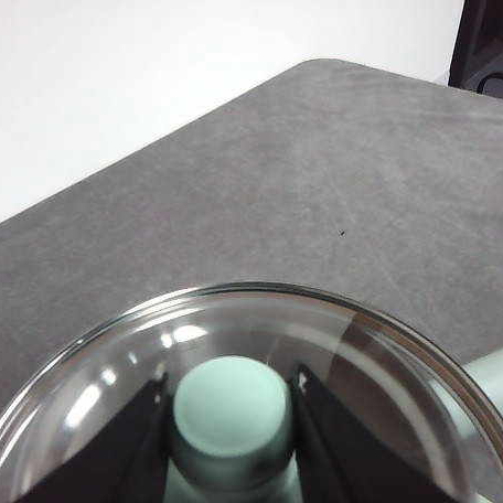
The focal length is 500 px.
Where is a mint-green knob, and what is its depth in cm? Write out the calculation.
Position in the image: (231, 432)
Endpoints: (231, 356), (231, 490)
Size in pixels = 490 − 356 = 134 px
Actual size ≈ 2.9 cm
Depth = focal length × actual size ÷ size in pixels = 500 × 2.9 ÷ 134 = 10.8 cm
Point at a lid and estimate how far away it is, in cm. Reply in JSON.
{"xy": [403, 386], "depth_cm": 17.3}
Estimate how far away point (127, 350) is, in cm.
18.3
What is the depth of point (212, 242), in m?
0.488
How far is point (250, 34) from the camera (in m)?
0.696
